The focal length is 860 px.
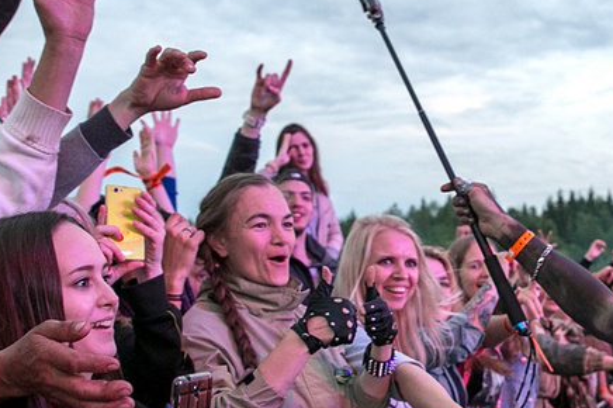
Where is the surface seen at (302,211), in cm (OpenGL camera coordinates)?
(-1, -5, -498)

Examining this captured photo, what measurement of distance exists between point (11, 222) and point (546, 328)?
4109 mm

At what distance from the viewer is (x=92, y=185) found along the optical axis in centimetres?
376

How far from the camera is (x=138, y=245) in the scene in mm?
2830

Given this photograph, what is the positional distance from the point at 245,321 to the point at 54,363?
1.39m

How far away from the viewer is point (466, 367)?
14.0ft

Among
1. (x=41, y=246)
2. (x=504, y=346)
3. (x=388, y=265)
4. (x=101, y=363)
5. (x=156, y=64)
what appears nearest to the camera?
(x=101, y=363)

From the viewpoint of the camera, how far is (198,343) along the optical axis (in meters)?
2.93

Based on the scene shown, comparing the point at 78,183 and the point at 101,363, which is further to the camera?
the point at 78,183

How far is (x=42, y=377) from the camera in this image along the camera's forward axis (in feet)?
5.61

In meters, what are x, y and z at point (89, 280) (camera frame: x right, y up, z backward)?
(-0.54, -0.20, -2.24)

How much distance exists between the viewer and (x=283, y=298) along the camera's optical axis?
318 centimetres

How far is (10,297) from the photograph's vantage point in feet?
7.11

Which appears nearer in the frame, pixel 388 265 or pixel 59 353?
pixel 59 353

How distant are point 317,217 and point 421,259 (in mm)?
2145

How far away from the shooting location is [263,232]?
3189 millimetres

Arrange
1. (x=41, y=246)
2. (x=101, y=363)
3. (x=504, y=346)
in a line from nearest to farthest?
(x=101, y=363)
(x=41, y=246)
(x=504, y=346)

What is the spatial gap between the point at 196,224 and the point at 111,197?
2.00 ft

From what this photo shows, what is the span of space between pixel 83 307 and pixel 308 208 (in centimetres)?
299

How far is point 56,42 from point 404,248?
177 centimetres

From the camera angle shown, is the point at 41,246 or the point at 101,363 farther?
the point at 41,246

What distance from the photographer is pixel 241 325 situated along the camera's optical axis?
3009mm

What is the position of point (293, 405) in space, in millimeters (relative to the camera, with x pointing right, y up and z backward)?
(-44, -668, -2838)
